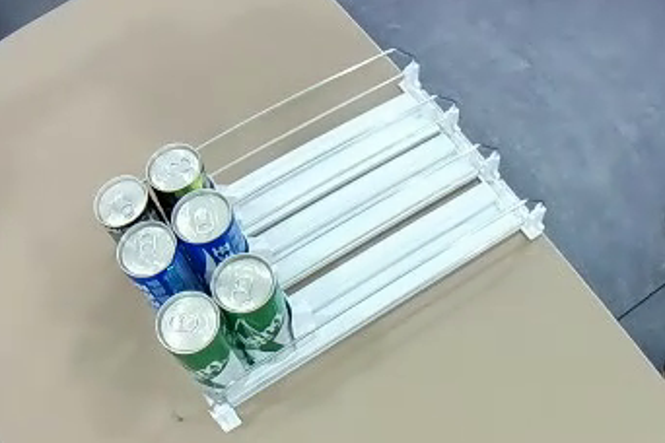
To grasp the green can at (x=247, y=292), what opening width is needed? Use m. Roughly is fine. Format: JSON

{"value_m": 0.05}

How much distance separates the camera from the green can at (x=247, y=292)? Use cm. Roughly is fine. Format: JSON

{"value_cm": 53}

